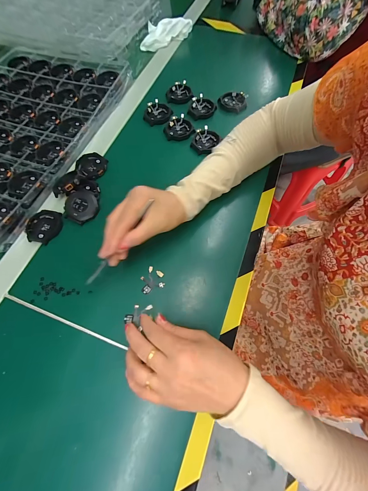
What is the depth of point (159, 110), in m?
0.411
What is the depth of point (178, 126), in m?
0.397
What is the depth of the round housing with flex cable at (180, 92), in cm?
44.3
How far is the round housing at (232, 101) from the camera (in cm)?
42.6
